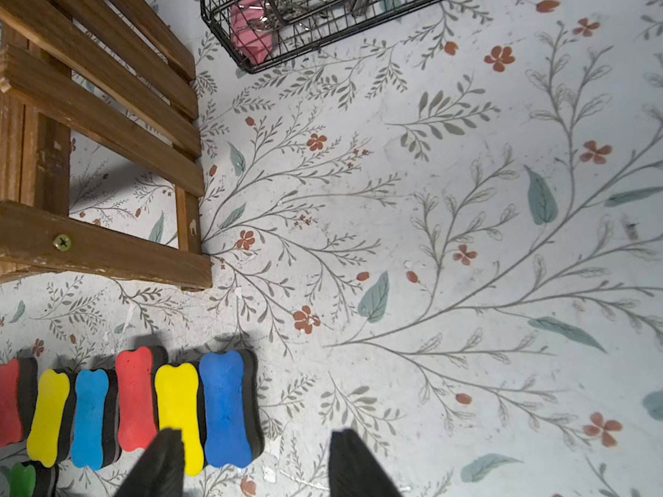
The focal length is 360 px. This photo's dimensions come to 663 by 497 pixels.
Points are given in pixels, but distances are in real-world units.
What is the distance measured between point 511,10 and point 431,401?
24.5 centimetres

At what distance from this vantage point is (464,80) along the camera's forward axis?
269 millimetres

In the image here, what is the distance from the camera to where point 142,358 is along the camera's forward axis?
0.874 feet

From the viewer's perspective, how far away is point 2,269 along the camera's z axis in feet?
0.481

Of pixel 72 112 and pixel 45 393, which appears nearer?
pixel 72 112

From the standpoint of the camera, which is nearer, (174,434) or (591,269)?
(174,434)

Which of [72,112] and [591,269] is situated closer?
[72,112]

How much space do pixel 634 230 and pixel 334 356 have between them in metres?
0.180

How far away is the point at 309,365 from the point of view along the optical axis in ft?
0.851

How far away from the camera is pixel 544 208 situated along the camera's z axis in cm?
24.6

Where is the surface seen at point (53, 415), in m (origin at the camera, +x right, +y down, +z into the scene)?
(-0.241, 0.136, 0.278)

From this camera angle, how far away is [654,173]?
0.239 m

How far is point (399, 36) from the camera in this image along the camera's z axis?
285mm

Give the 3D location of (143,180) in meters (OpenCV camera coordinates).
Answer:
(-0.181, -0.061, 0.319)

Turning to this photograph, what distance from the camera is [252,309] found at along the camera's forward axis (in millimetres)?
275

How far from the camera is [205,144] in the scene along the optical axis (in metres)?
0.310

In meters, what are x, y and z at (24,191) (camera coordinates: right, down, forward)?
(-0.150, -0.026, 0.151)

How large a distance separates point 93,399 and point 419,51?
360 millimetres

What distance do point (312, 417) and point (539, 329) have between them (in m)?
0.146

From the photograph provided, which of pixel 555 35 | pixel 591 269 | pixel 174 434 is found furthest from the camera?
pixel 555 35

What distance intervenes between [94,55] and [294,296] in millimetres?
197

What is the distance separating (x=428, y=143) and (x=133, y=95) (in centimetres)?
20.5

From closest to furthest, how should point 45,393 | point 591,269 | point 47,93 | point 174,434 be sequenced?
point 174,434, point 47,93, point 591,269, point 45,393
